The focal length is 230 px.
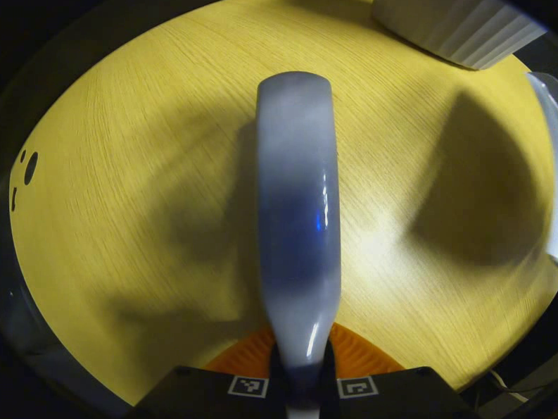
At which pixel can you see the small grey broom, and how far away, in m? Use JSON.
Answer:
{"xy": [297, 208], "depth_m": 0.086}

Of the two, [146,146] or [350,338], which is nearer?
[350,338]

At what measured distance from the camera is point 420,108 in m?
0.14

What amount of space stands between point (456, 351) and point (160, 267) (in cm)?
28.4

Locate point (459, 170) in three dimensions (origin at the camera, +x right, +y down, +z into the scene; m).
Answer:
(0.145, -0.039, 0.139)

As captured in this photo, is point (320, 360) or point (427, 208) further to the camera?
point (427, 208)

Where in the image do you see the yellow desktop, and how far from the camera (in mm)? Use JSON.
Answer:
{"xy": [136, 194], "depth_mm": 150}

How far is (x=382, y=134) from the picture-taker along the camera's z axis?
14.4 centimetres

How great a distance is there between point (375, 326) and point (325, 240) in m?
0.11

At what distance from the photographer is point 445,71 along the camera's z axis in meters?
0.14

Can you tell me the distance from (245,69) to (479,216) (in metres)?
0.24

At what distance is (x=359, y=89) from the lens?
0.15 m

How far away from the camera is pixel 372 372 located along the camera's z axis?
0.205ft

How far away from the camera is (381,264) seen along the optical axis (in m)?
0.14

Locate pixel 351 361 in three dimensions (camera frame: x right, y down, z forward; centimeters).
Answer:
(2.9, 7.5, 7.3)

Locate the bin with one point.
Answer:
(453,21)

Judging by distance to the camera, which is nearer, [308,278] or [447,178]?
[308,278]

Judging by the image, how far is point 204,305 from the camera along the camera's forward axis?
0.14 metres

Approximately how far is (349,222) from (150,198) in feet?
0.47

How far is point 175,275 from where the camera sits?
14.6 cm
